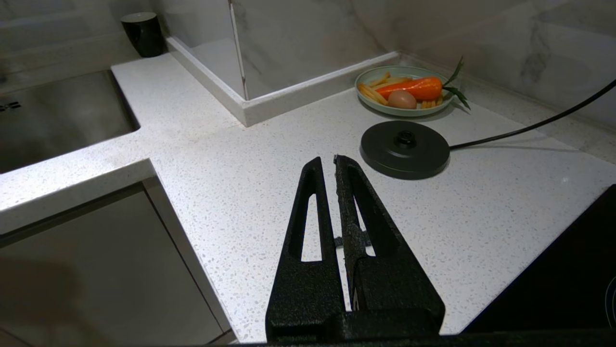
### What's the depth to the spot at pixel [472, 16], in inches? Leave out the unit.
22.5

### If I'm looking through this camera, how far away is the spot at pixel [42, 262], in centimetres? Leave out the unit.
53.3

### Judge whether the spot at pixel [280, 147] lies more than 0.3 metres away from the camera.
yes

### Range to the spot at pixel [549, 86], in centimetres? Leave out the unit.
52.0

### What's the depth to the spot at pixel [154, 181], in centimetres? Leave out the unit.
56.8

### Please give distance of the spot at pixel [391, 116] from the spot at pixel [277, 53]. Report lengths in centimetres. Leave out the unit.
24.2

